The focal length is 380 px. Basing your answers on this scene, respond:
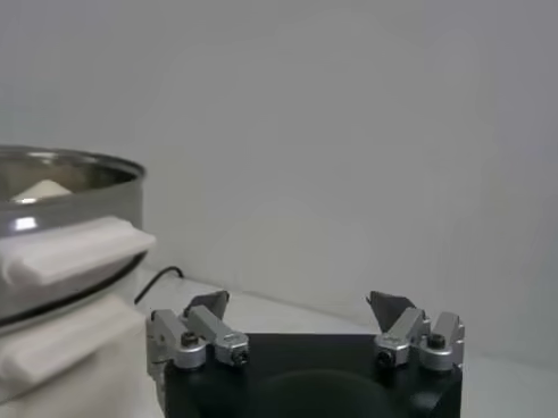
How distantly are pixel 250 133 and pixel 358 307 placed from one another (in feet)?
0.999

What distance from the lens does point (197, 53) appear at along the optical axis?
1.873 ft

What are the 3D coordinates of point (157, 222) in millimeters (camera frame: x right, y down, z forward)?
(-209, 23, 651)

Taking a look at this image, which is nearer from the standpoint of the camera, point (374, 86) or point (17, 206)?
point (17, 206)

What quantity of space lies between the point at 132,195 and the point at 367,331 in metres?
0.388

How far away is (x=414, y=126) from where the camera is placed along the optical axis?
485mm

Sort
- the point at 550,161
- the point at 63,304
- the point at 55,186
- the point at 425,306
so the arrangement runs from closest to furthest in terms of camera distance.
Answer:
1. the point at 63,304
2. the point at 55,186
3. the point at 550,161
4. the point at 425,306

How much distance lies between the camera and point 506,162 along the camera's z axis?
0.458 metres

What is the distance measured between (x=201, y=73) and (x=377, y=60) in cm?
26.1

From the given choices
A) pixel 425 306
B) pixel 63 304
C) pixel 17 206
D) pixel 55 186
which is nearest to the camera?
pixel 17 206

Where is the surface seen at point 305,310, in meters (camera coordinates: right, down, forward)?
(0.040, 0.156, 0.576)

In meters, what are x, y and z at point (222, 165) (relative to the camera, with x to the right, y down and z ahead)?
(-0.088, -0.068, 0.589)

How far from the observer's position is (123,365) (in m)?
0.320

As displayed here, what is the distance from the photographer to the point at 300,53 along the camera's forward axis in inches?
20.39

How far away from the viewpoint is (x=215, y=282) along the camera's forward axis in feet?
2.071

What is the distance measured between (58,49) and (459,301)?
0.764m

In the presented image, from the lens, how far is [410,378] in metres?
0.140

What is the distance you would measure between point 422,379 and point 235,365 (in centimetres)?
7.1

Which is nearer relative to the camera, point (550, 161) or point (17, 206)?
point (17, 206)

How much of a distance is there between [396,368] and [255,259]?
1.512 feet

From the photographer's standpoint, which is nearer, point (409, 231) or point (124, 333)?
point (124, 333)

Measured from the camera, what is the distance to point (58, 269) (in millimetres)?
199

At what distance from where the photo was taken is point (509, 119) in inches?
17.62
